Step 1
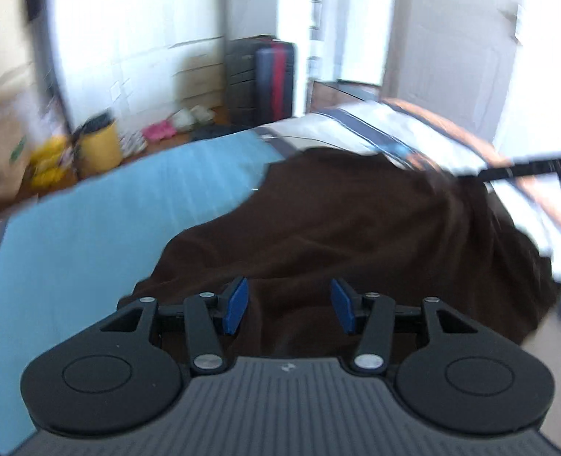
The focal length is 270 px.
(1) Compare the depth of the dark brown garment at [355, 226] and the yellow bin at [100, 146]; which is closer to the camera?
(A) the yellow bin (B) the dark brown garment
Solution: (B)
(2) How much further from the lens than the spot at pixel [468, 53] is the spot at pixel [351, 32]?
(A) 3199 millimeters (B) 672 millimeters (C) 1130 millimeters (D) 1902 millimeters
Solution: (C)
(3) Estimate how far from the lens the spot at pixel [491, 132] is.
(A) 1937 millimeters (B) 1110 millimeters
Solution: (B)
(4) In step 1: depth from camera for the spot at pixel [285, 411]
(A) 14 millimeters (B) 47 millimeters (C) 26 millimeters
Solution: (B)
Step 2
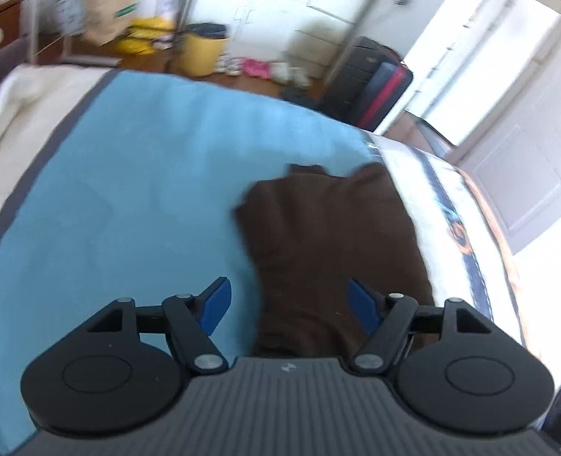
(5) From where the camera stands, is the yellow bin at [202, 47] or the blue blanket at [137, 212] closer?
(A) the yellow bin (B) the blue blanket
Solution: (B)
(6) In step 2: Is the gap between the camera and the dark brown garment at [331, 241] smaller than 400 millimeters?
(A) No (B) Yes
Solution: (B)
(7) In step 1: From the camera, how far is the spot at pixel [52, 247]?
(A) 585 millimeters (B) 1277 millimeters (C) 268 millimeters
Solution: (C)
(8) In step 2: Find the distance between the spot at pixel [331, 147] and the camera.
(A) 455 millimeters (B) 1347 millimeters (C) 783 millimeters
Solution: (A)
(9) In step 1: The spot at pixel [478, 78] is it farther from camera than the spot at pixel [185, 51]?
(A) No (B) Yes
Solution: (A)
